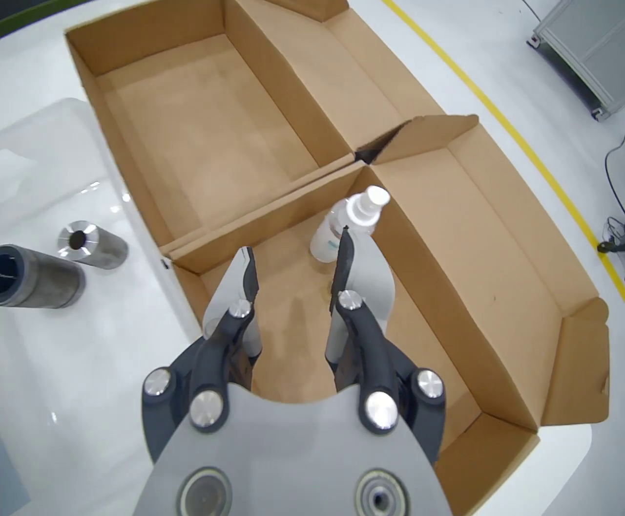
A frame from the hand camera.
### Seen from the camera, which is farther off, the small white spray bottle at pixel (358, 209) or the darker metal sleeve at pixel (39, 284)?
The darker metal sleeve

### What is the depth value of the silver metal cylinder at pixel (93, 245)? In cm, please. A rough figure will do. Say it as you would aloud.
Twenty-one centimetres

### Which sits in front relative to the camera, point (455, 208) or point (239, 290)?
Point (239, 290)

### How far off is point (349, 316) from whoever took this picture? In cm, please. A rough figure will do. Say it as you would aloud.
Eight centimetres

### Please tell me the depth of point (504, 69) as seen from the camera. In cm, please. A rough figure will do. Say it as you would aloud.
One hundred fifty-four centimetres

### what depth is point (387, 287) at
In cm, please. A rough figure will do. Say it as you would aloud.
Ten centimetres

